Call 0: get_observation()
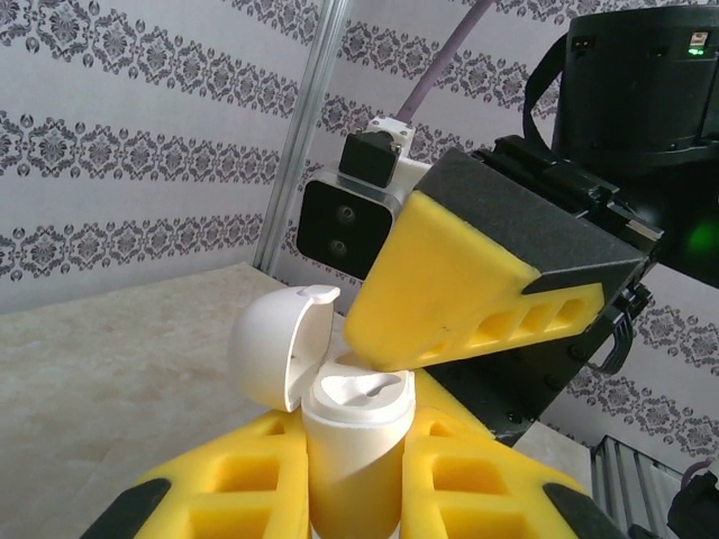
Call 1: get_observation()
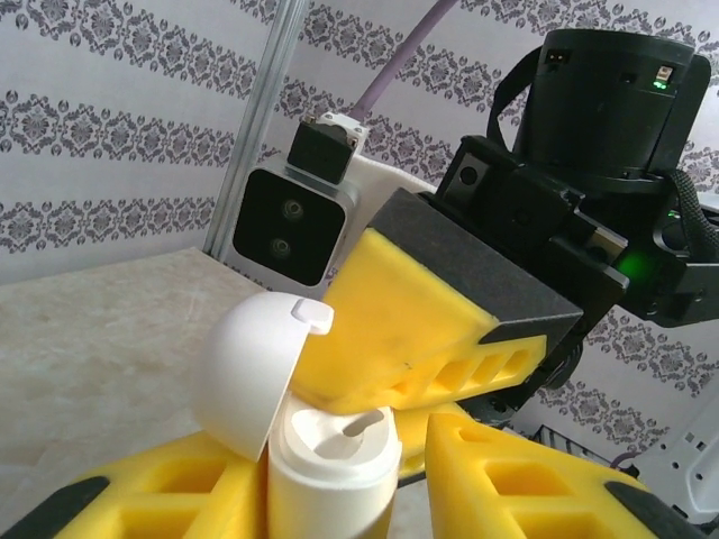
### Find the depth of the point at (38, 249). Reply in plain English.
Its depth is about 0.59 m.

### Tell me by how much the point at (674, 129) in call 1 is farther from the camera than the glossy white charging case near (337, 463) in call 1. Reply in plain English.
It's 0.12 m deeper.

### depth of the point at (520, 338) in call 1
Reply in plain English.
Close to 0.09 m.

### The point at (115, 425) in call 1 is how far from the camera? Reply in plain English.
Close to 0.43 m.

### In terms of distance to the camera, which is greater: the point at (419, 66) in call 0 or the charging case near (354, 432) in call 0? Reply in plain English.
The point at (419, 66) in call 0 is further.

